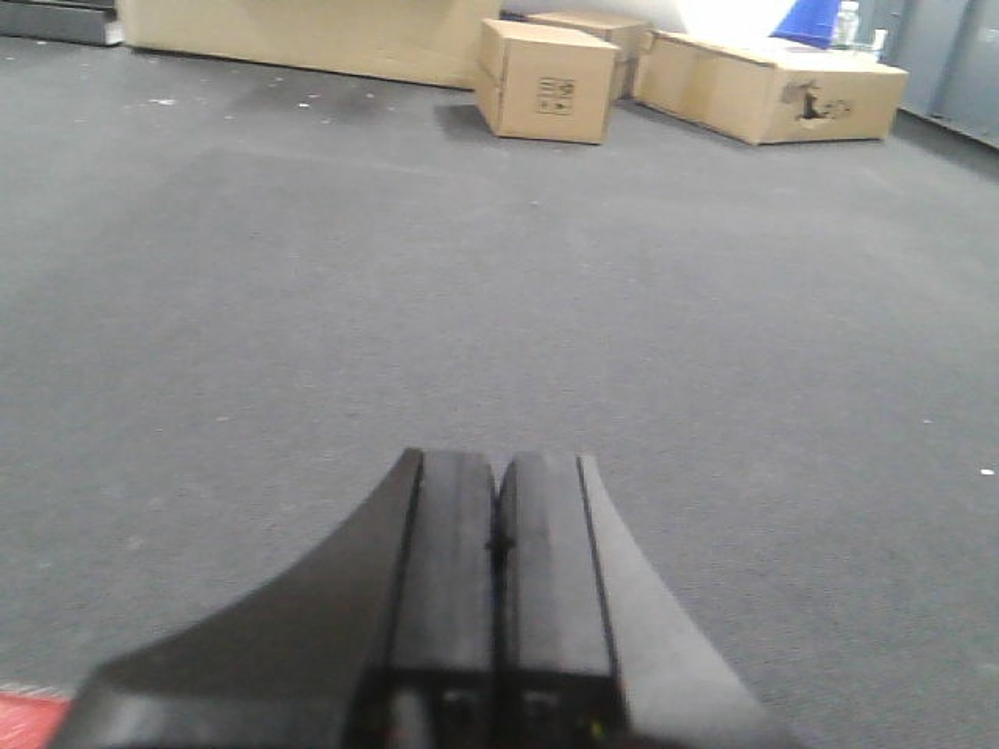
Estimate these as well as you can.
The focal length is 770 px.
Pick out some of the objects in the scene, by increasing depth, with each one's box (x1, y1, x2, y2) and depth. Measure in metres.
black metal object: [52, 449, 799, 749], 0.085 m
small cardboard box: [475, 20, 618, 144], 0.774 m
small cardboard box: [634, 31, 907, 145], 0.879 m
small cardboard box: [528, 9, 652, 100], 1.010 m

